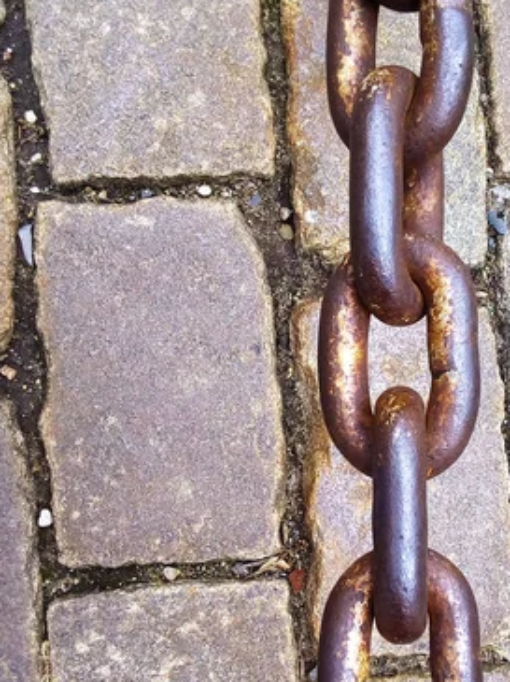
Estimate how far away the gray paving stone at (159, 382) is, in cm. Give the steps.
Opposite edges: (150, 199), (166, 565)
Physical size: about 18.6 cm
Size in pixels = sqrt((166 - 150)^2 + (565 - 199)^2) = 366 px
Focal length: about 1040 px
Distance = focal length * physical size / size in pixels = 1040 * 18.6 / 366 = 52.9 cm
